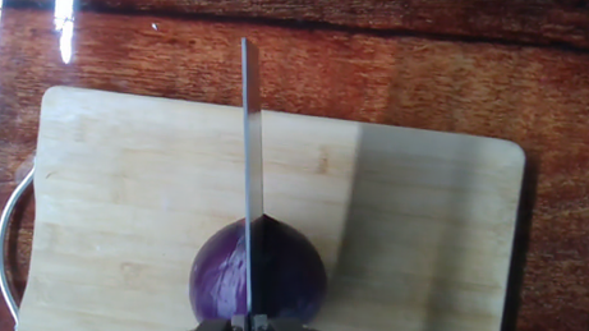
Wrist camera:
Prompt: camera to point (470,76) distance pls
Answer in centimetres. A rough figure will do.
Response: 41 cm.

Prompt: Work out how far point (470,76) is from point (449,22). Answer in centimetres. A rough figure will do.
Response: 4 cm.

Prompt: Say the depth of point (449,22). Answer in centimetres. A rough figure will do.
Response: 41 cm.

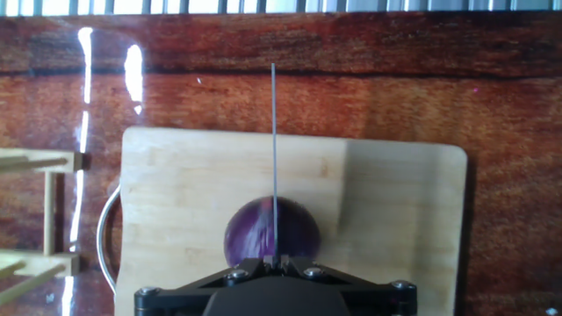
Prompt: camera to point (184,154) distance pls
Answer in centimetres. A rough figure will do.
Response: 39 cm.

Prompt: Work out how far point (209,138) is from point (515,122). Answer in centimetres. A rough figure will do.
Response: 30 cm.

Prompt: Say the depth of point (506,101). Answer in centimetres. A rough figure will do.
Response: 39 cm.

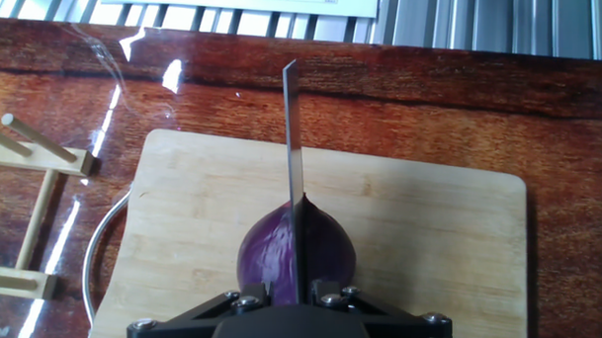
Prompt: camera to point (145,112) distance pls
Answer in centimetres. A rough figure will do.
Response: 44 cm.

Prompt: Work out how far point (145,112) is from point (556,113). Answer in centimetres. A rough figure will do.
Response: 39 cm.

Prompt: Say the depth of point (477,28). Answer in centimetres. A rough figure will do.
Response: 45 cm.

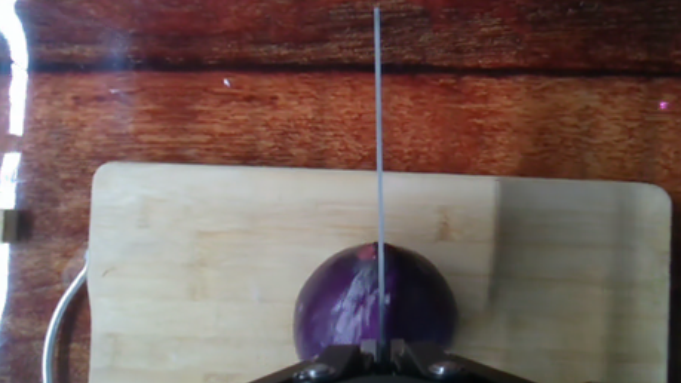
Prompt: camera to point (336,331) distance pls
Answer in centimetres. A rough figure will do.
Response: 30 cm.

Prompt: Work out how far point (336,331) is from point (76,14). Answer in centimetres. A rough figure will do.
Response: 26 cm.

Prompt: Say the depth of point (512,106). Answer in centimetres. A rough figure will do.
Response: 40 cm.

